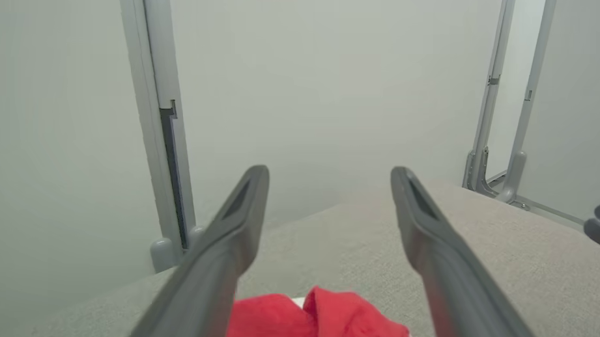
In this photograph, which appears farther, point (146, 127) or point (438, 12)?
point (438, 12)

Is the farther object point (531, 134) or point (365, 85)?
point (531, 134)

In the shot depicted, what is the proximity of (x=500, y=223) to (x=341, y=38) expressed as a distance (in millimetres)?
484

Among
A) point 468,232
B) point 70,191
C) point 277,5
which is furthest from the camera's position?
point 277,5

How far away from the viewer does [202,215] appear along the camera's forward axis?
2.197ft

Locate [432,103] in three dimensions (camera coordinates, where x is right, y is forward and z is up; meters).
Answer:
(0.395, 0.911, 0.192)

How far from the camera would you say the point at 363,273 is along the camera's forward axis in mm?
348

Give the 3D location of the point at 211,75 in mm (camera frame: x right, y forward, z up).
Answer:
(-157, 583, 164)

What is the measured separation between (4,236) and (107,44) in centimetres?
32.6

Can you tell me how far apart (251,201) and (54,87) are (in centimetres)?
53.0

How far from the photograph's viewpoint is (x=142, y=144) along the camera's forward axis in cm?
56.9

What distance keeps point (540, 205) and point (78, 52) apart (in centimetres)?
119.9

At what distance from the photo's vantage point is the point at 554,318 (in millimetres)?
286

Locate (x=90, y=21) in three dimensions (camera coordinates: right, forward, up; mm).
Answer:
(-298, 473, 210)

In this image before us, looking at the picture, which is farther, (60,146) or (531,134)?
(531,134)

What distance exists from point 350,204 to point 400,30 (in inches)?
19.65

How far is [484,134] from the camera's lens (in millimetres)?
1044

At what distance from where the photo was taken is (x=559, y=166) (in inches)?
33.64

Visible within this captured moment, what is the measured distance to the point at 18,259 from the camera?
0.533 metres

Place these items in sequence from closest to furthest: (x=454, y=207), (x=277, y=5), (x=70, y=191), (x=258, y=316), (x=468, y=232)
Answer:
(x=258, y=316)
(x=468, y=232)
(x=454, y=207)
(x=70, y=191)
(x=277, y=5)

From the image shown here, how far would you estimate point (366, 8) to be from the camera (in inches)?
27.06

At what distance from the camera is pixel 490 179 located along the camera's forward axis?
3.681ft

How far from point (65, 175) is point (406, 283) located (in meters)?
0.522
